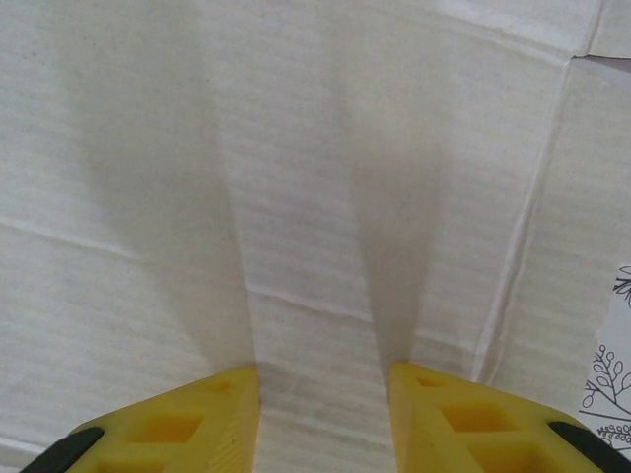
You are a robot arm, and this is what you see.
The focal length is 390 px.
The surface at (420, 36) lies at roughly 9.1cm from the camera.
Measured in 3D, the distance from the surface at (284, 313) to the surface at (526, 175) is 6.8cm.
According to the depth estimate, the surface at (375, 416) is 9.5cm from the camera.
